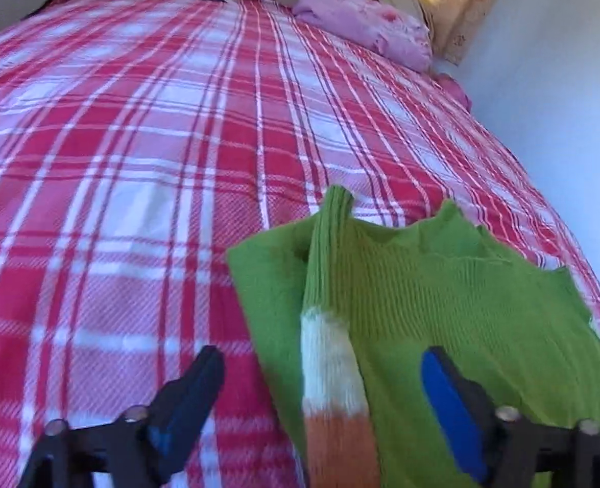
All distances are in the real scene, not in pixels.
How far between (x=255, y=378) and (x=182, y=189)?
0.12 m

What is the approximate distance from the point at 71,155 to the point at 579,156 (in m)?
1.93

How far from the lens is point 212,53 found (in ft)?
1.27

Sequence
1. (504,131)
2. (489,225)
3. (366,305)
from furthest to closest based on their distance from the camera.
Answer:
(504,131), (489,225), (366,305)

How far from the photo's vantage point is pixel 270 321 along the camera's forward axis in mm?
135

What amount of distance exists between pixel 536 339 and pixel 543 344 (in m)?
0.01

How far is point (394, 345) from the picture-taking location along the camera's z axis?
14.8 cm

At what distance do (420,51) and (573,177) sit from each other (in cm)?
107.0

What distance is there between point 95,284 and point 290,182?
6.07 inches

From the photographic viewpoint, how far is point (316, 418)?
93 mm

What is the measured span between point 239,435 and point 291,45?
2.207 feet

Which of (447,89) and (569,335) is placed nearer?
(569,335)

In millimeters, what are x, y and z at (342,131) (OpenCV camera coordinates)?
(47, -130, 339)

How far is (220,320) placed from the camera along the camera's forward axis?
0.471 feet

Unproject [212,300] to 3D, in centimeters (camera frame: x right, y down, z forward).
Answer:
(-4.3, 2.7, 14.8)

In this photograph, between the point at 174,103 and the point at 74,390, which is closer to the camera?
the point at 74,390

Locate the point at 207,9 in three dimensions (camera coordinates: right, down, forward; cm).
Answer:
(-26.0, -63.4, 64.2)

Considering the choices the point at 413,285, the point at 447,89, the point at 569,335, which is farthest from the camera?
the point at 447,89

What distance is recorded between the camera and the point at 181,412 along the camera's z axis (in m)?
0.07

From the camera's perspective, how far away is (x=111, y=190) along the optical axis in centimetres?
16.5

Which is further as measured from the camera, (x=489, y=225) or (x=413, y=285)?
(x=489, y=225)

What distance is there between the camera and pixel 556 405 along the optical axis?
155mm

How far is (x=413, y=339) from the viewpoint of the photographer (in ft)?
0.51
